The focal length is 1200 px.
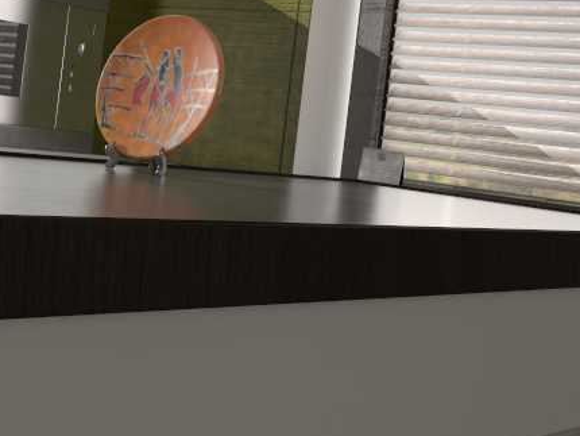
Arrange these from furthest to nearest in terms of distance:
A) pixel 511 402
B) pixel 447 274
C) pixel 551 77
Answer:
pixel 551 77
pixel 511 402
pixel 447 274

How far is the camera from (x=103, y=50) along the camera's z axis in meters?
3.11

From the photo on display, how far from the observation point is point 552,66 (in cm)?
1192

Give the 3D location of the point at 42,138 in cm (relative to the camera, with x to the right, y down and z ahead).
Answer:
(-62, -20, 297)

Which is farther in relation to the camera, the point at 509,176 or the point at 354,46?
the point at 354,46

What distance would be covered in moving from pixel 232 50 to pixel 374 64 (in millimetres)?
363

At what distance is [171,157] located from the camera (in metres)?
3.15

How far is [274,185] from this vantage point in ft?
4.93

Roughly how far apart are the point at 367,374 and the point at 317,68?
6.81ft

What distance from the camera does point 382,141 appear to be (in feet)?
9.82

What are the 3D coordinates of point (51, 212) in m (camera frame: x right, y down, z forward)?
(-0.15, 0.00, 0.73)

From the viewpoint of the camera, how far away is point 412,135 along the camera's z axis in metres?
2.95

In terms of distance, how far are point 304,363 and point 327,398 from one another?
4cm

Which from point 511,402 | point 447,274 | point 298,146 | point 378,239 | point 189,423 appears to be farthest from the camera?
point 298,146

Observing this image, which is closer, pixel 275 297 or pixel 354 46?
pixel 275 297

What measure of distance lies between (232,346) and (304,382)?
0.09 meters

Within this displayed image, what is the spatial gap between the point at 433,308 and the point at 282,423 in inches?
7.9

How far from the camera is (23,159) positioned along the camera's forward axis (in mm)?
1367

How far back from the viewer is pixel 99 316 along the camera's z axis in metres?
0.68

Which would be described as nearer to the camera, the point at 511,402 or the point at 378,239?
the point at 378,239

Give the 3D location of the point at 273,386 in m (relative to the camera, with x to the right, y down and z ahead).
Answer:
(-0.01, 0.11, 0.83)

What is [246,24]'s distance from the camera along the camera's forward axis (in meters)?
3.00

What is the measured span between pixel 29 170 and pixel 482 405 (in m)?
0.48
